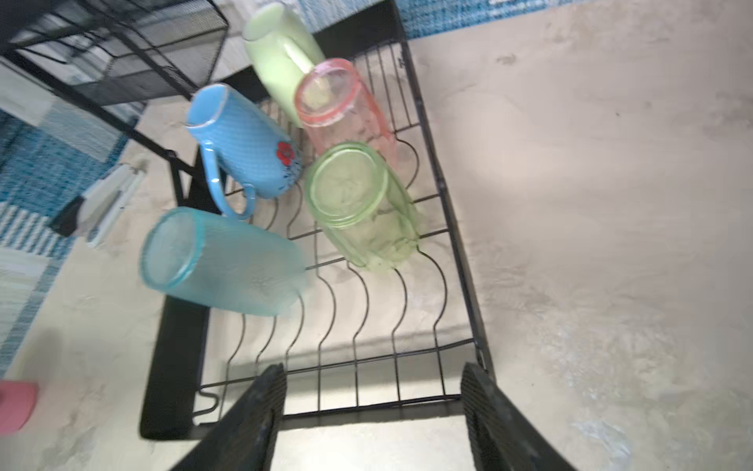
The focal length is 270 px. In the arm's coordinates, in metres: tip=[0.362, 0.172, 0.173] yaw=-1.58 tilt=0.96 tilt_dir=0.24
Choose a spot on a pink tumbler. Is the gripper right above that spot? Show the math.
Pink tumbler: at (341, 115)
Going straight down, the gripper lands at: (432, 377)
Gap right in the picture ≈ -0.045 m
Gap up in the picture ≈ 0.186 m
Picture right, in the arm's axes = (cos(yaw), sin(yaw)) = (cos(-1.58), sin(-1.58)) = (-0.009, -1.000)
Picture up, in the arm's axes = (-sin(yaw), cos(yaw)) = (1.000, -0.009)
Move = gap right × picture right + gap up × picture up = -0.045 × (-0.009, -1.000) + 0.186 × (1.000, -0.009) = (0.186, 0.043) m
New position = tip + move = (0.362, 0.172) + (0.186, 0.043) = (0.548, 0.215) m
Length of the move = √(0.186² + 0.043²) = 0.191 m
Lined up (within 0.02 m)? 0.191 ≥ 0.02, so no
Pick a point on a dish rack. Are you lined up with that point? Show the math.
Dish rack: at (375, 340)
Going straight down, the gripper lands at: (432, 377)
Gap right in the picture ≈ -0.050 m
Gap up in the picture ≈ 0.028 m
Picture right, in the arm's axes = (cos(yaw), sin(yaw)) = (cos(-1.58), sin(-1.58)) = (-0.009, -1.000)
Picture up, in the arm's axes = (-sin(yaw), cos(yaw)) = (1.000, -0.009)
Move = gap right × picture right + gap up × picture up = -0.050 × (-0.009, -1.000) + 0.028 × (1.000, -0.009) = (0.028, 0.050) m
New position = tip + move = (0.362, 0.172) + (0.028, 0.050) = (0.390, 0.222) m
Length of the move = √(0.028² + 0.050²) = 0.057 m
Lined up (within 0.02 m)? 0.057 ≥ 0.02, so no
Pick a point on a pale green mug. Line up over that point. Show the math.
Pale green mug: at (283, 50)
Going straight down, the gripper lands at: (432, 377)
Gap right in the picture ≈ -0.111 m
Gap up in the picture ≈ 0.282 m
Picture right, in the arm's axes = (cos(yaw), sin(yaw)) = (cos(-1.58), sin(-1.58)) = (-0.009, -1.000)
Picture up, in the arm's axes = (-sin(yaw), cos(yaw)) = (1.000, -0.009)
Move = gap right × picture right + gap up × picture up = -0.111 × (-0.009, -1.000) + 0.282 × (1.000, -0.009) = (0.283, 0.108) m
New position = tip + move = (0.362, 0.172) + (0.283, 0.108) = (0.645, 0.280) m
Length of the move = √(0.283² + 0.108²) = 0.303 m
Already lined up (within 0.02 m)? 0.303 ≥ 0.02, so no
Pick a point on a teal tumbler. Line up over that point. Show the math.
Teal tumbler: at (213, 260)
Going straight down, the gripper lands at: (432, 377)
Gap right in the picture ≈ -0.139 m
Gap up in the picture ≈ 0.071 m
Picture right, in the arm's axes = (cos(yaw), sin(yaw)) = (cos(-1.58), sin(-1.58)) = (-0.009, -1.000)
Picture up, in the arm's axes = (-sin(yaw), cos(yaw)) = (1.000, -0.009)
Move = gap right × picture right + gap up × picture up = -0.139 × (-0.009, -1.000) + 0.071 × (1.000, -0.009) = (0.072, 0.138) m
New position = tip + move = (0.362, 0.172) + (0.072, 0.138) = (0.434, 0.310) m
Length of the move = √(0.072² + 0.138²) = 0.156 m
Already lined up (within 0.02 m)? 0.156 ≥ 0.02, so no
